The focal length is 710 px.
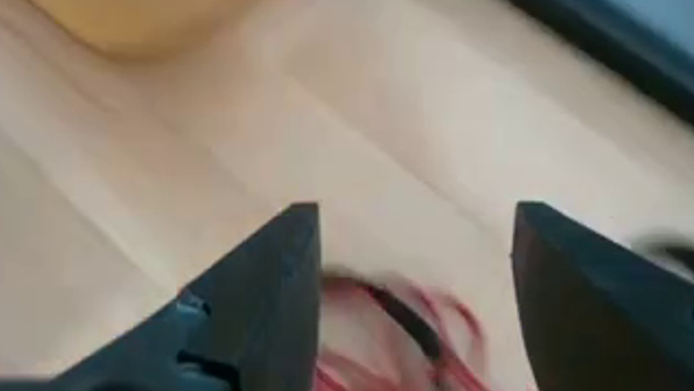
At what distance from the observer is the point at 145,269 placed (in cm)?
24.1

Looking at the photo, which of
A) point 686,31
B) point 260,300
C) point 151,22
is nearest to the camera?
point 260,300

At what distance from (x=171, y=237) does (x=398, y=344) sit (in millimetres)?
85

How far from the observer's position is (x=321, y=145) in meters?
0.269

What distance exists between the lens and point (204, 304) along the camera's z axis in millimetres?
73

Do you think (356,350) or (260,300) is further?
(356,350)

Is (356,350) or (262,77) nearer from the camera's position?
(356,350)

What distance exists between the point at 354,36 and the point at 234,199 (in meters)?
0.090

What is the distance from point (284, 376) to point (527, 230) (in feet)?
0.140

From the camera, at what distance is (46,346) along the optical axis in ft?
0.744

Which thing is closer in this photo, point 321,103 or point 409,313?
point 409,313

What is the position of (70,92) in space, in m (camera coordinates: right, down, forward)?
(-0.105, -0.039, 0.267)

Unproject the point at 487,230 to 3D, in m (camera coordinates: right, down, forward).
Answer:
(0.051, 0.012, 0.262)

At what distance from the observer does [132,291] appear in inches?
9.35

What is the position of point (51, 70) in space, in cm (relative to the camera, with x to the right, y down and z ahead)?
(-11.4, -4.8, 27.1)

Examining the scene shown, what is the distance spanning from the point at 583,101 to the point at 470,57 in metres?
0.050

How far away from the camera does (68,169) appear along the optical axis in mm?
254

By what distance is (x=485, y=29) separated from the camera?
304 millimetres

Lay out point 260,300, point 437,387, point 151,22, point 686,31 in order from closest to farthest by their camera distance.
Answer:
point 260,300, point 437,387, point 151,22, point 686,31

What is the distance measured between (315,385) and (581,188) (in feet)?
0.412

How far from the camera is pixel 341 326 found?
24.0cm

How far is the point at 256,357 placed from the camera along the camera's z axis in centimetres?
6.7

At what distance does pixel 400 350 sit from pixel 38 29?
187 mm
